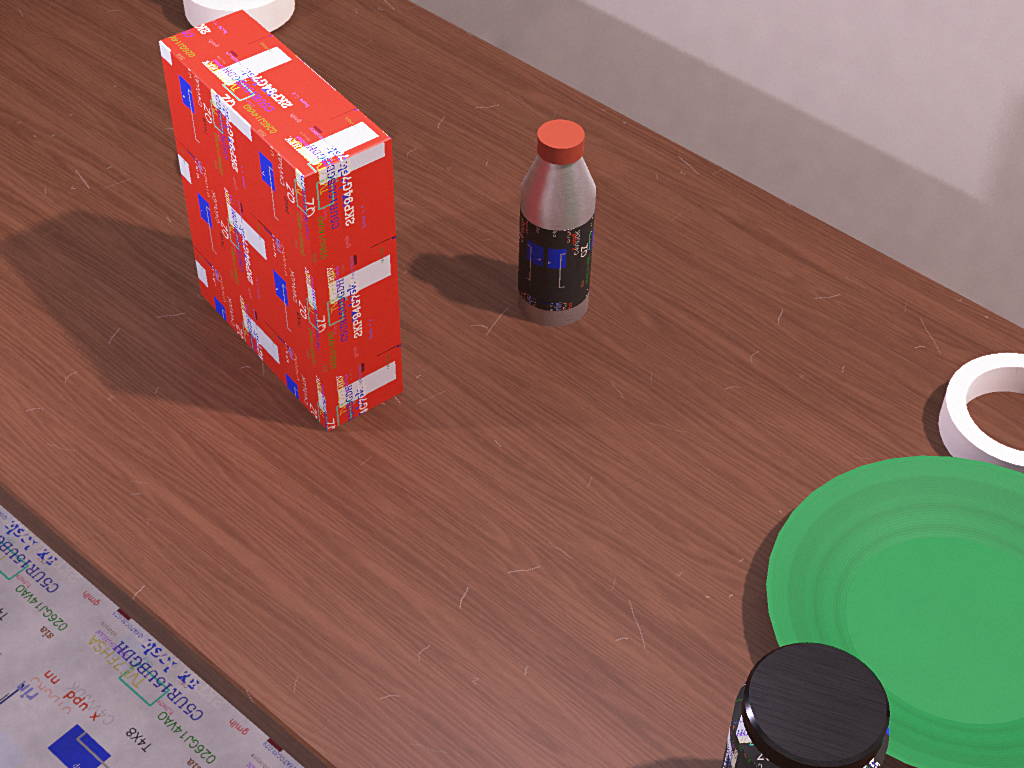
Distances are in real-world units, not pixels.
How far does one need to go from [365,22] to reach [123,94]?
0.214 metres

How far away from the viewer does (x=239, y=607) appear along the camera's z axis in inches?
37.42

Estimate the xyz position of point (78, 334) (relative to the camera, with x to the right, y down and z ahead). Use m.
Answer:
(-0.296, -0.034, 1.104)

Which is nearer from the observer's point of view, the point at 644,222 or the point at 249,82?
the point at 249,82

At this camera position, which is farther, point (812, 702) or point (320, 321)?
point (320, 321)

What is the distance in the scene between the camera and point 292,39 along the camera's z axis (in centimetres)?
134.8

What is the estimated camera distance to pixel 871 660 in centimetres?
92.8

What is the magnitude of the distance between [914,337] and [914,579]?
21.4 centimetres

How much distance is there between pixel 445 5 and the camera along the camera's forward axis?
1.797m

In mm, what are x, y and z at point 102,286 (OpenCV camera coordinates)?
(-288, -69, 1138)

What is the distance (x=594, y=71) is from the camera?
5.544 feet

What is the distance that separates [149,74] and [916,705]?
787 millimetres

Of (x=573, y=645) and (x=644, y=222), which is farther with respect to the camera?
(x=644, y=222)

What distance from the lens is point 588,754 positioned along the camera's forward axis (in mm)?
887

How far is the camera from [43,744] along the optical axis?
1665 millimetres

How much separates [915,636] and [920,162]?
640 mm

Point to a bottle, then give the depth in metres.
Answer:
(556, 228), 1.053 metres

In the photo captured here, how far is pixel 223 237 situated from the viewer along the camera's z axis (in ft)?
3.424
